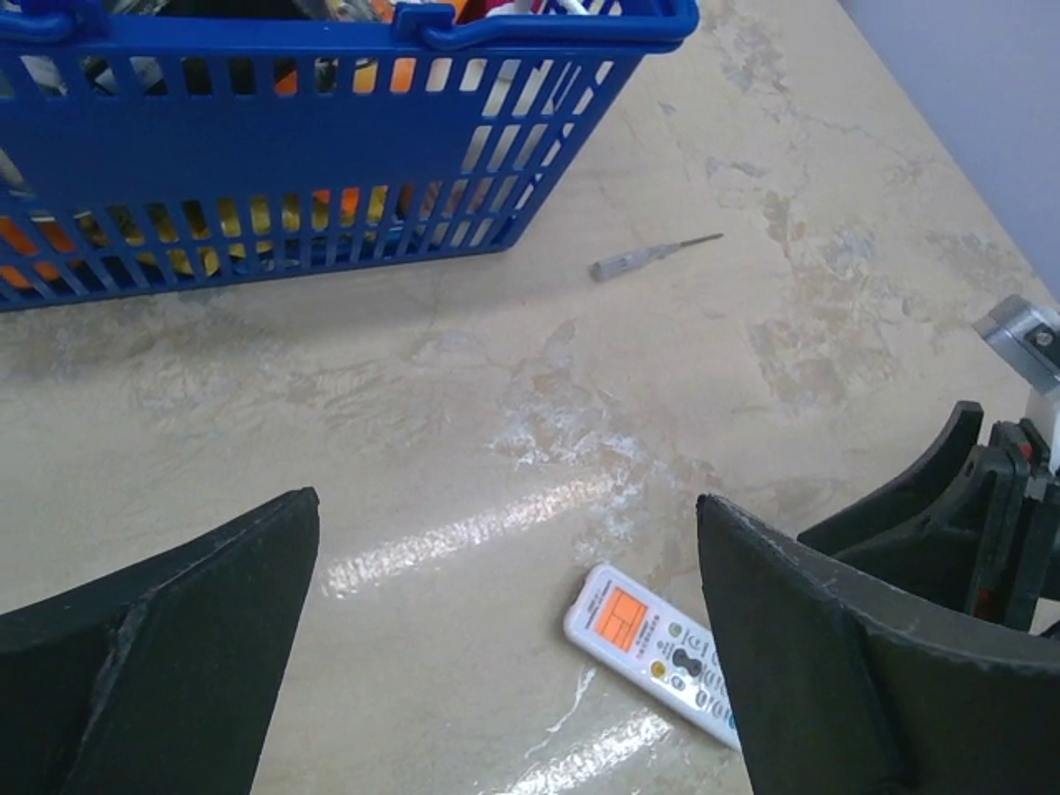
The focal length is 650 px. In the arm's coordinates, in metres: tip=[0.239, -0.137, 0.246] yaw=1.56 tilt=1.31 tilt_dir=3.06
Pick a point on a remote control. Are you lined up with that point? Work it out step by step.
Remote control: at (616, 620)
Spot straight below the gripper: (408, 633)
Gap right in the image ≈ 0.113 m
Gap up in the image ≈ 0.008 m
Image right, in the arm's axes = (cos(yaw), sin(yaw)) = (cos(1.56), sin(1.56)) = (0.011, 1.000)
Image up, in the arm's axes = (-sin(yaw), cos(yaw)) = (-1.000, 0.011)
Move = gap right × image right + gap up × image up = 0.113 × (0.011, 1.000) + 0.008 × (-1.000, 0.011) = (-0.007, 0.113) m
Goal = tip + move = (0.239, -0.137) + (-0.007, 0.113) = (0.232, -0.024) m
Length of the move = √((-0.007)² + 0.113²) = 0.113 m
Lined up (within 0.02 m)? 0.113 ≥ 0.02, so no
